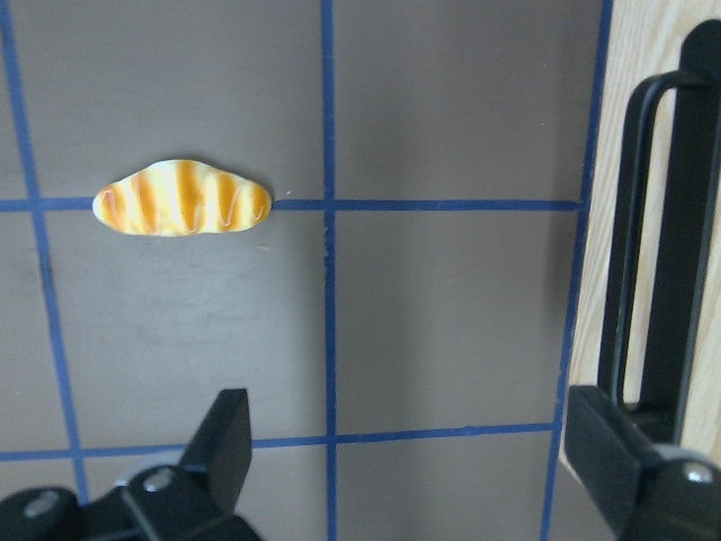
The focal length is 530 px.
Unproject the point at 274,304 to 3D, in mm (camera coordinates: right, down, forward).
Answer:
(-87, 33, 480)

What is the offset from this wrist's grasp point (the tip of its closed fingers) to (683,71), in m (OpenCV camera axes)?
(0.131, -0.128, 0.079)

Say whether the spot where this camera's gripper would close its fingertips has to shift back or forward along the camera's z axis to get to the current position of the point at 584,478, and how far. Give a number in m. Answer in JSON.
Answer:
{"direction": "back", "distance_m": 0.027}

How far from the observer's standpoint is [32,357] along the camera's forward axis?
0.46m

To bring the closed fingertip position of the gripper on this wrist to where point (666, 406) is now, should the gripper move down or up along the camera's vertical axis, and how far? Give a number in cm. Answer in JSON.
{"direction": "down", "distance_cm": 3.2}

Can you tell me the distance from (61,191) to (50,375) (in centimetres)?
16.7

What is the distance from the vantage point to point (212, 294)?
1.539ft

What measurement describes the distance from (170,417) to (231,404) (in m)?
0.41

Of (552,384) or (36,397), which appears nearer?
(36,397)

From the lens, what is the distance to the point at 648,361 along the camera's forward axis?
0.28 m

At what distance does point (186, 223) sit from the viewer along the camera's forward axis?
420 millimetres

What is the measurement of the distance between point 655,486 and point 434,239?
1.284 ft

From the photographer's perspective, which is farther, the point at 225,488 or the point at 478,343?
the point at 478,343

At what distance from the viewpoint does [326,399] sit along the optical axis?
1.687 ft

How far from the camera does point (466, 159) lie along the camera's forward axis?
0.47 m

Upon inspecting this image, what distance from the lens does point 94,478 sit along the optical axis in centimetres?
50.1

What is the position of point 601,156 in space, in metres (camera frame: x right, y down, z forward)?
(0.208, -0.102, 0.474)

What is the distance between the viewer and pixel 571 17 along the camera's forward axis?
44.9 cm

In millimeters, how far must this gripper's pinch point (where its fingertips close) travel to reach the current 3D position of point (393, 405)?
380

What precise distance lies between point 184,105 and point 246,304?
0.18m

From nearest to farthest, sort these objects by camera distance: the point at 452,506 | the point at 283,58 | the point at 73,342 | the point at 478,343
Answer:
the point at 283,58, the point at 73,342, the point at 478,343, the point at 452,506

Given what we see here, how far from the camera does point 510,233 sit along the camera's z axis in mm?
495

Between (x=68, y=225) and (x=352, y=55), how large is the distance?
0.27 metres

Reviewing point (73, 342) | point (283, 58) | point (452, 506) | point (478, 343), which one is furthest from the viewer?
point (452, 506)

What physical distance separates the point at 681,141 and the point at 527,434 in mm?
389

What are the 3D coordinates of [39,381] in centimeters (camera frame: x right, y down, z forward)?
(-29.4, 10.0, 46.8)

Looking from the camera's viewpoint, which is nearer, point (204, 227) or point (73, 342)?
point (204, 227)
